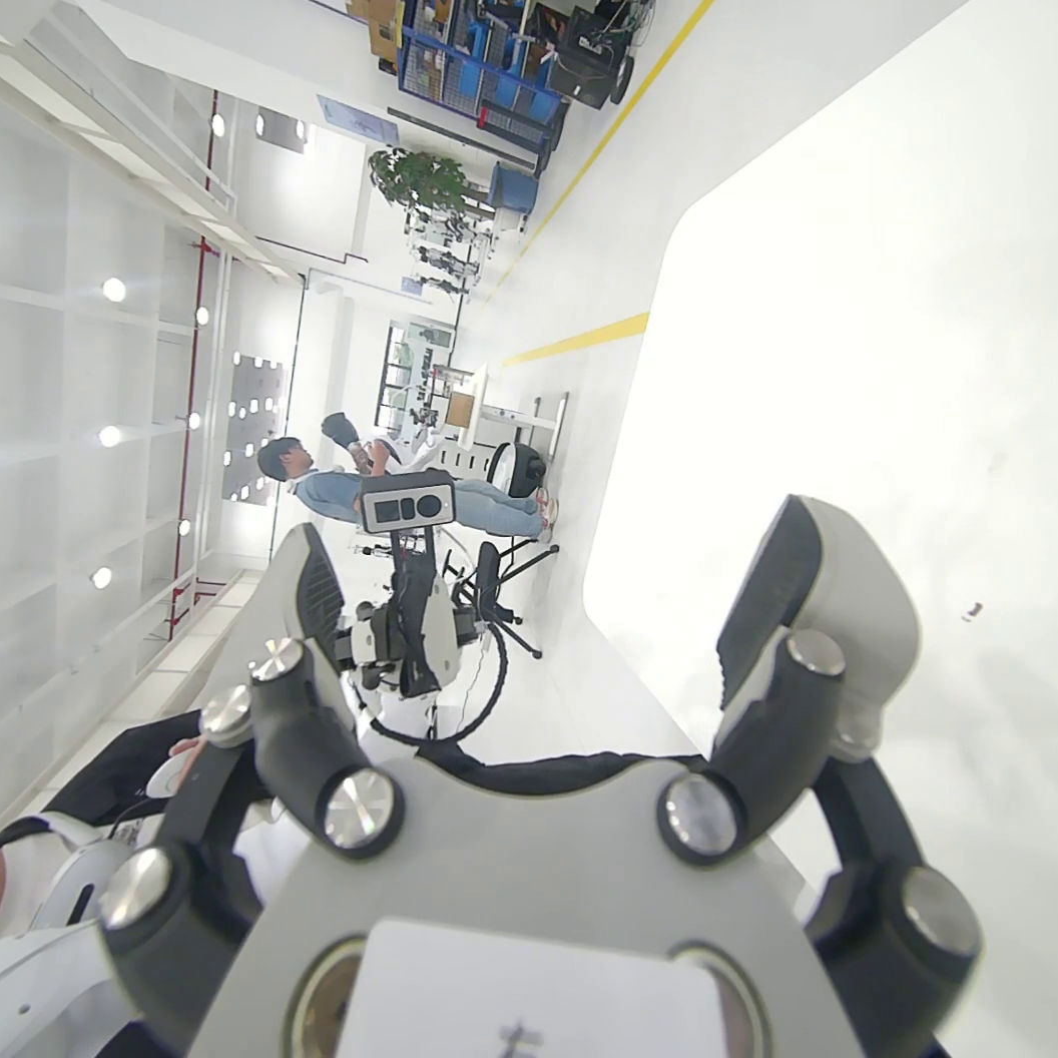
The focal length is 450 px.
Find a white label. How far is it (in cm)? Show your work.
Position in the image: (436, 990)
Endpoints: (356, 988), (716, 988)
Span in pixels = 716 - 356 = 360 px
Actual span ≈ 3.4 cm
Depth = focal length · actual span / span in pixels = 450 · 3.4 / 360 = 4.2 cm
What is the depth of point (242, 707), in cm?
7.5
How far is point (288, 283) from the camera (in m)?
6.236
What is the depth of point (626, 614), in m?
0.564
